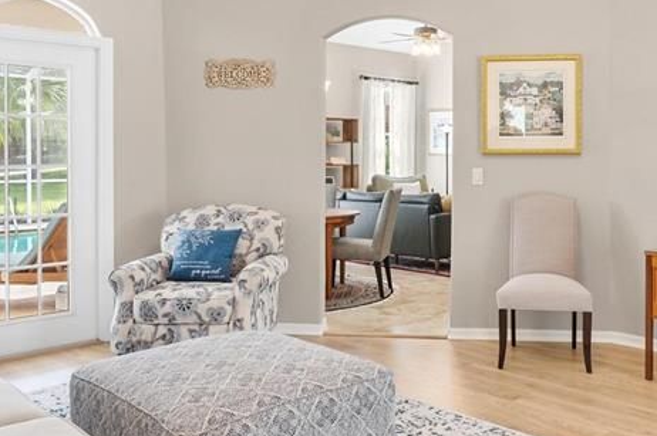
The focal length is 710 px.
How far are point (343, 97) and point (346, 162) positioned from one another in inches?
39.0

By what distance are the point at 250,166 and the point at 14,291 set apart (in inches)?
64.3

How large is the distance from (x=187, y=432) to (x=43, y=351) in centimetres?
282

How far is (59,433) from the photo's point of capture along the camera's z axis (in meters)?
2.24

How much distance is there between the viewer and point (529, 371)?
13.5ft

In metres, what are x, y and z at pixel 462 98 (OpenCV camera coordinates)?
(0.94, -0.84, 4.82)

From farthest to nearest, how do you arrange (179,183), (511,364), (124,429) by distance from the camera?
(179,183) → (511,364) → (124,429)

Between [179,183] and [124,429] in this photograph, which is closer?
[124,429]

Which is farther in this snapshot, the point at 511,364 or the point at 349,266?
the point at 349,266

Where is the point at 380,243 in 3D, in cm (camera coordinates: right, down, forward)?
(48, 21, 626)

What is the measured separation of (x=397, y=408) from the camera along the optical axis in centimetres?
357

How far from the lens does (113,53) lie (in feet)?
16.2

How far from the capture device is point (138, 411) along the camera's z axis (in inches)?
102

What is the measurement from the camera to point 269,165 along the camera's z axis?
5058 millimetres

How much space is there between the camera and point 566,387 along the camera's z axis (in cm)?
382

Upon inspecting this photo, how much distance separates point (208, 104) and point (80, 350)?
181 cm

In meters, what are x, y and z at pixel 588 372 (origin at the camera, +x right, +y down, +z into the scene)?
(1.50, 0.89, 4.00)

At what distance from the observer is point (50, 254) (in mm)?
4937

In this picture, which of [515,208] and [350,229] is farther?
[350,229]

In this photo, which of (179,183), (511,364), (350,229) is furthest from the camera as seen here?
(350,229)

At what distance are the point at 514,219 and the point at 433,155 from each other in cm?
706

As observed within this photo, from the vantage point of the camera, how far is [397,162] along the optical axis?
11186 mm

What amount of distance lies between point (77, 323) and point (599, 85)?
150 inches
